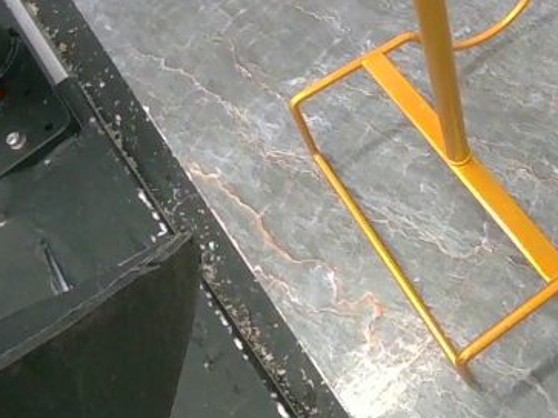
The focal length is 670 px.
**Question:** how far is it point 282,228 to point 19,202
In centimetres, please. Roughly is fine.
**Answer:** 17 centimetres

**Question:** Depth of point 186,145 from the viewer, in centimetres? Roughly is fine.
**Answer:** 41 centimetres

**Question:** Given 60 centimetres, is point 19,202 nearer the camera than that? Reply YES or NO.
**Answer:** YES

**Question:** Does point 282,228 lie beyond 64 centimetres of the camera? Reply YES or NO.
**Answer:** NO

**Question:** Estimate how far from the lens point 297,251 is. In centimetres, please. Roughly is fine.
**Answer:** 35 centimetres

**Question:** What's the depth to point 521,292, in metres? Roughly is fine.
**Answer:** 0.30 metres

